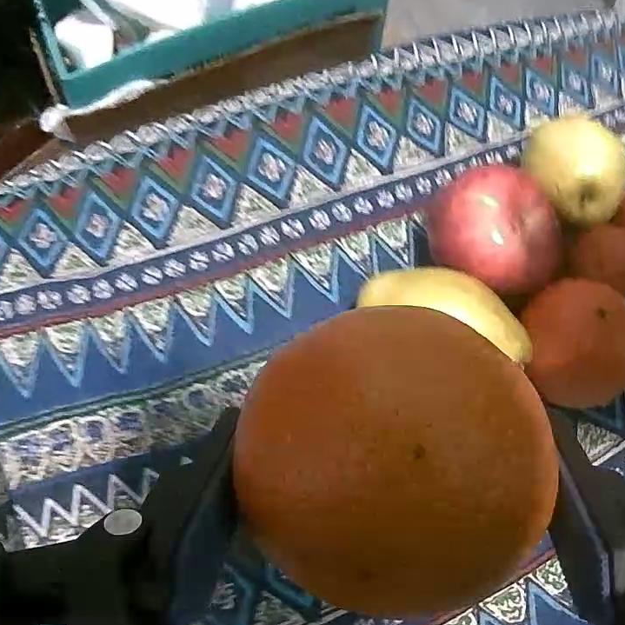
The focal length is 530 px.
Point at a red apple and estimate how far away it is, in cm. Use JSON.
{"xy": [495, 228], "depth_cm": 24.9}
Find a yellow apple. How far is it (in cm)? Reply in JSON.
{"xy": [577, 169], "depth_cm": 27.7}
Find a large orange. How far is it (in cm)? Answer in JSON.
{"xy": [397, 462], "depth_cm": 7.5}
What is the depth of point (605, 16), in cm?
41.4
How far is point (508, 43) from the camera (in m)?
0.379
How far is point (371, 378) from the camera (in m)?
0.082
